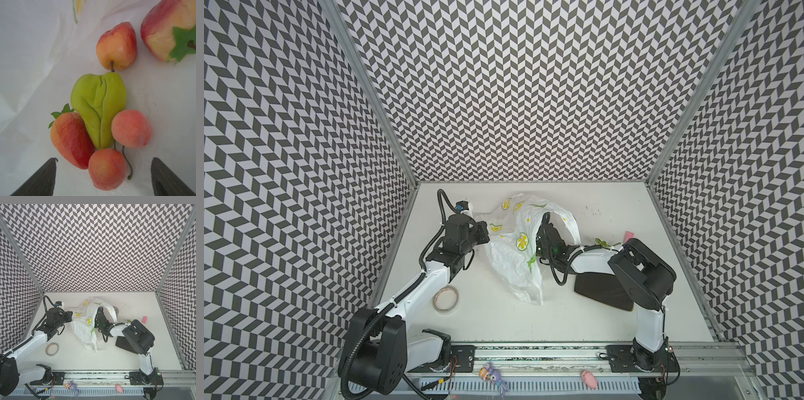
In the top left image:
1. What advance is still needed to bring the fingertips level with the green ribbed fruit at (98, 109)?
0.04 metres or so.
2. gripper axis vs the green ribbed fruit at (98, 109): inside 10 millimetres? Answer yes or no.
no
